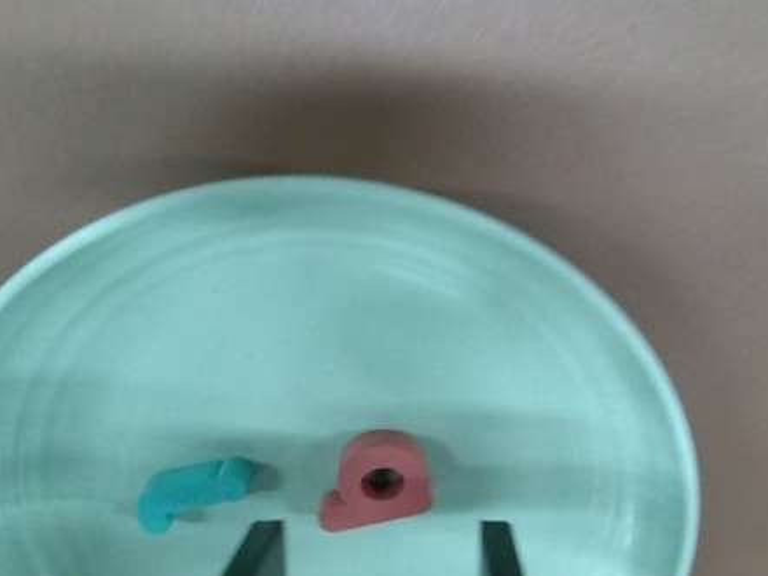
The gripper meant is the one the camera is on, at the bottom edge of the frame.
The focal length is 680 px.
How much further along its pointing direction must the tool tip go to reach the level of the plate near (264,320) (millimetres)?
12mm.
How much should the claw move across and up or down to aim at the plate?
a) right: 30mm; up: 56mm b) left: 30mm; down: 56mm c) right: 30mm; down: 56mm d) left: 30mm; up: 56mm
d)
